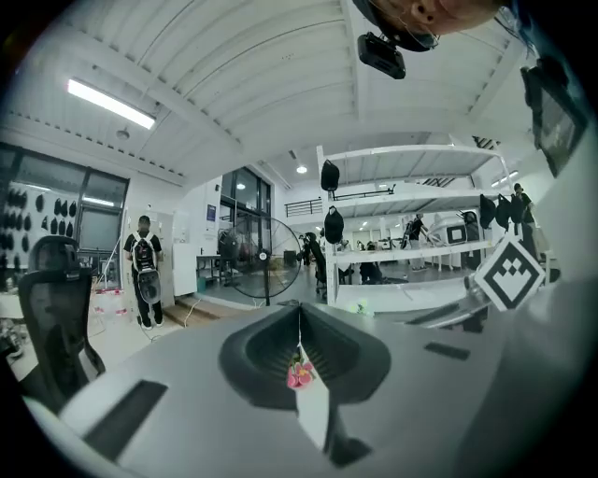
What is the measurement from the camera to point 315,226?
22.456 ft

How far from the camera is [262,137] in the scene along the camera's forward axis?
1928 mm

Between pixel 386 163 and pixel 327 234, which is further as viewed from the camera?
pixel 386 163

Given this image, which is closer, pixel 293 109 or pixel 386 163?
pixel 386 163

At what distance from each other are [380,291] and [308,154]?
5.79 meters

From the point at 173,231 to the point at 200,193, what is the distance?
138.9 cm

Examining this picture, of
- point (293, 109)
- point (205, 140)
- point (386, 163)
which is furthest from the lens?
point (205, 140)

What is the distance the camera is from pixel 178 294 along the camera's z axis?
2.10 meters

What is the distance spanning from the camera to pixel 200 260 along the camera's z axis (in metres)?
2.90

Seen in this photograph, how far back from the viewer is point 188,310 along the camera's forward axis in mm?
1902

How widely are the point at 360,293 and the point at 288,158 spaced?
19.634 feet

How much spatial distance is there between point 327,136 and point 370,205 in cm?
134.4

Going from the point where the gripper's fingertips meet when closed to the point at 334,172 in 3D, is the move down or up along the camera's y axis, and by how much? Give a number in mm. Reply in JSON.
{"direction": "up", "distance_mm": 550}

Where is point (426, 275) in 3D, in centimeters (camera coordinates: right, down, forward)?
(296.7, 91.3, 256.3)

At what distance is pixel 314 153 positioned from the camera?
17.287 feet

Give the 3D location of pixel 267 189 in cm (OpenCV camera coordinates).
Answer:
(-165.9, -251.5, 704.8)

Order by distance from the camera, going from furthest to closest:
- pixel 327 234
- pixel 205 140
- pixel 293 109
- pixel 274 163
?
1. pixel 274 163
2. pixel 205 140
3. pixel 293 109
4. pixel 327 234

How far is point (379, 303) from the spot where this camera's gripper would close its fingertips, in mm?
1099

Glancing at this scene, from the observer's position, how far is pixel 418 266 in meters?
3.40

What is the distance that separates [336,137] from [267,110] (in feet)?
3.30

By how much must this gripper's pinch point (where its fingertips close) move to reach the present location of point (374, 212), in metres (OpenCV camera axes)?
(0.777, -0.312, 1.255)

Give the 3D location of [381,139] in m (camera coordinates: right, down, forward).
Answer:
(2.989, -3.551, 4.079)

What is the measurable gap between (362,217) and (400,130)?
4.709 ft

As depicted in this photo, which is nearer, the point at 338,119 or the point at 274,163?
the point at 338,119

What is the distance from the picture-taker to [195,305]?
195.9 centimetres

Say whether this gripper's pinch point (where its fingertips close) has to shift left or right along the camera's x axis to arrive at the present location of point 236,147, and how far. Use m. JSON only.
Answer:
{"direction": "left", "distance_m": 1.030}

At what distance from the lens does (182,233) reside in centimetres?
250.9
